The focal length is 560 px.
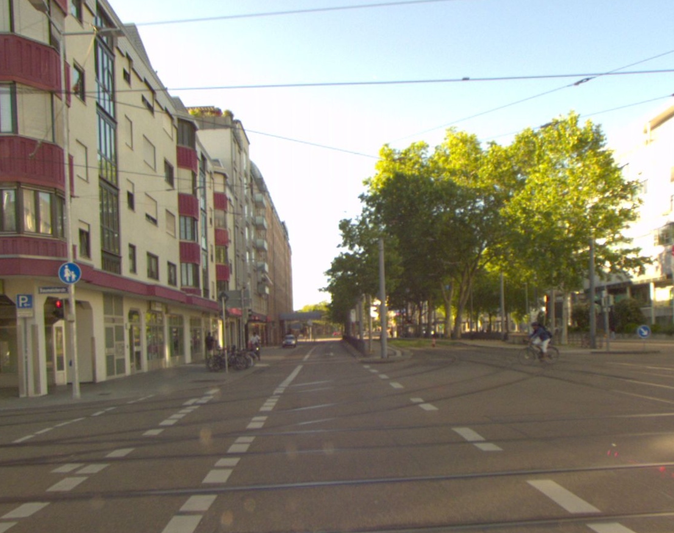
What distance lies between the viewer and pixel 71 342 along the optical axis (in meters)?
19.3

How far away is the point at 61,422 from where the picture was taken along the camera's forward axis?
431 inches

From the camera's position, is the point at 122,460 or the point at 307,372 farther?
the point at 307,372

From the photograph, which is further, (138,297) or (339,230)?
(339,230)

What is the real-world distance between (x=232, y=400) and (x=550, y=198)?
28.9 metres

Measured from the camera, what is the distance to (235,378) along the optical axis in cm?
2051

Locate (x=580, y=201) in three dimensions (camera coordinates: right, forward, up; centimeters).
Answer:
(1491, 3578, 377)

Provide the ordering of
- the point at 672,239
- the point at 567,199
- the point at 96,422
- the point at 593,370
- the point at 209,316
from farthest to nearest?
the point at 672,239 → the point at 209,316 → the point at 567,199 → the point at 593,370 → the point at 96,422

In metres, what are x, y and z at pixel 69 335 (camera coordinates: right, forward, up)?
(-9.63, 19.36, -2.50)

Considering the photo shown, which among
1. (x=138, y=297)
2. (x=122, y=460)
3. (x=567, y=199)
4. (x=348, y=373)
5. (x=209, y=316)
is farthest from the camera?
(x=209, y=316)

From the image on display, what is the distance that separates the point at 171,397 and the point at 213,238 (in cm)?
2781

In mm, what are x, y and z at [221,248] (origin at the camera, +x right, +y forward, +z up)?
(-9125, 43675, 1236)

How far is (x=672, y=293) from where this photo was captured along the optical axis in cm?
6630

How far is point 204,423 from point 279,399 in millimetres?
3628

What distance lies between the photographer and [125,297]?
75.1 ft

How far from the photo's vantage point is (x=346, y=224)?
37.0m

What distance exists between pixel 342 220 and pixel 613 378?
24586 mm

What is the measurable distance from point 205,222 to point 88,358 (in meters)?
21.5

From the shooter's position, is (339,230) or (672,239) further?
(672,239)

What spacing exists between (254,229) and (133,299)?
42.7 meters

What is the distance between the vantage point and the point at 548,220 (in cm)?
3706

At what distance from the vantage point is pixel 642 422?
29.1 ft

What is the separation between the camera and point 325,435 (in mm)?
8462
